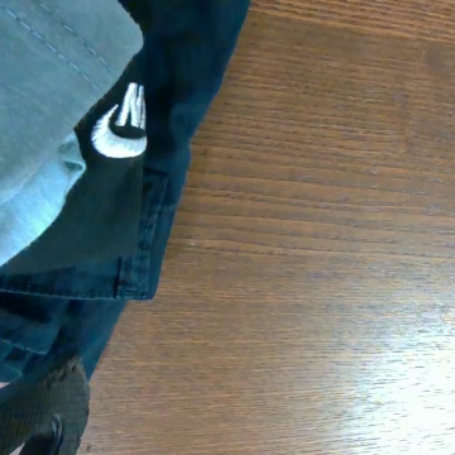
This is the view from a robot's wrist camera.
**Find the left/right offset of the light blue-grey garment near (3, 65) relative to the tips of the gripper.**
Best guess: 2.4 inches to the left.

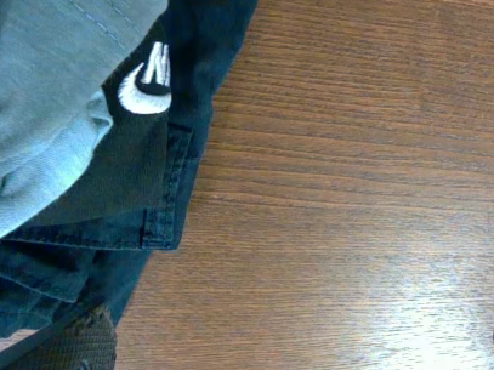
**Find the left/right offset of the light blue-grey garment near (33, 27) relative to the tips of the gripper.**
Best guess: 2.4 inches to the left.

